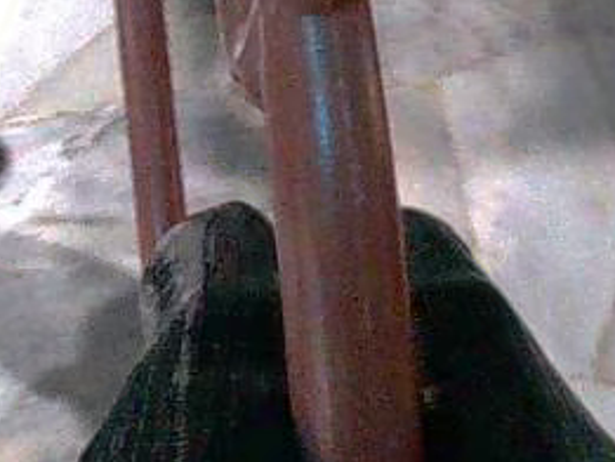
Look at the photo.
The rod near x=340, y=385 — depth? about 6.2 centimeters
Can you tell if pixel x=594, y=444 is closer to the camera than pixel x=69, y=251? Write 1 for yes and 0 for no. 1
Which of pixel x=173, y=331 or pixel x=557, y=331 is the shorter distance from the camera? pixel x=173, y=331
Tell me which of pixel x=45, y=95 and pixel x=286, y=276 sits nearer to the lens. pixel x=286, y=276
